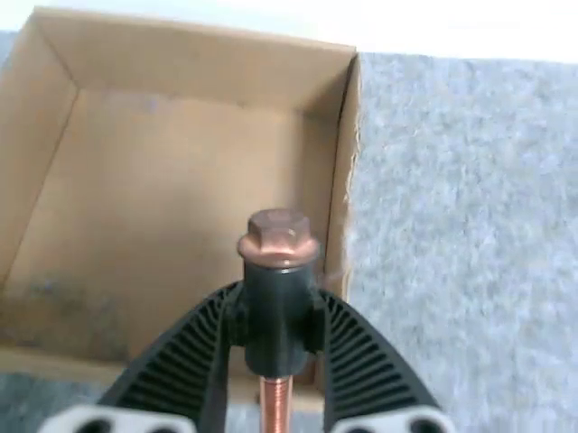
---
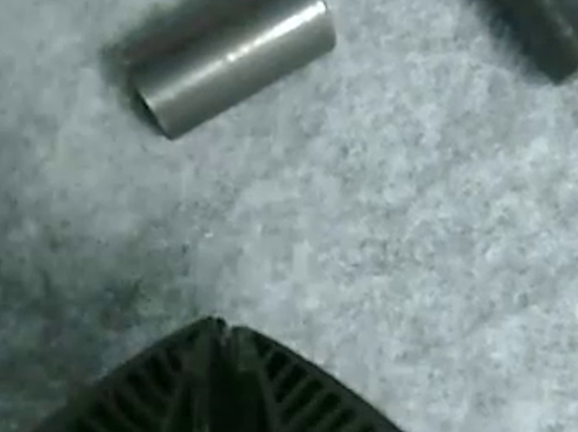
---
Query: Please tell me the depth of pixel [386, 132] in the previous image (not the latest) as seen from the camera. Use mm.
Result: I'd say 236 mm.
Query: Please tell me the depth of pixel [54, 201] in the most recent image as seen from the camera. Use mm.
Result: Depth: 136 mm.
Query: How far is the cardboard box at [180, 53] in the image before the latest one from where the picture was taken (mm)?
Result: Approximately 200 mm.
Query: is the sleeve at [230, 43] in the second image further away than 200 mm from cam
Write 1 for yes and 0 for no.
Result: 0
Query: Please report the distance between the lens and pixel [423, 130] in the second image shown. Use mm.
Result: Around 140 mm.
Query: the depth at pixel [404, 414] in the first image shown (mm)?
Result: I'd estimate 76 mm.
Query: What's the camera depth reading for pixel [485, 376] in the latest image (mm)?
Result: 135 mm.
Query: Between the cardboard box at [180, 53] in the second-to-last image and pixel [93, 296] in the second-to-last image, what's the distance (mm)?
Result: Straight line: 125 mm.
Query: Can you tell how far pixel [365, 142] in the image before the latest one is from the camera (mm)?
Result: Close to 233 mm.
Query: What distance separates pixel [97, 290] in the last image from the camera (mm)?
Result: That's 135 mm.
